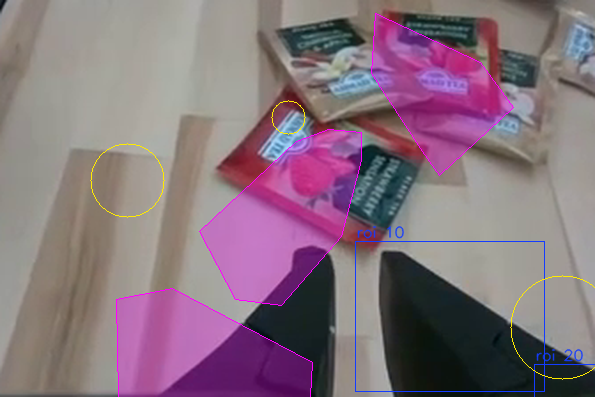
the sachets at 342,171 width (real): 0.074 m.
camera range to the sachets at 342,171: 0.253 m.
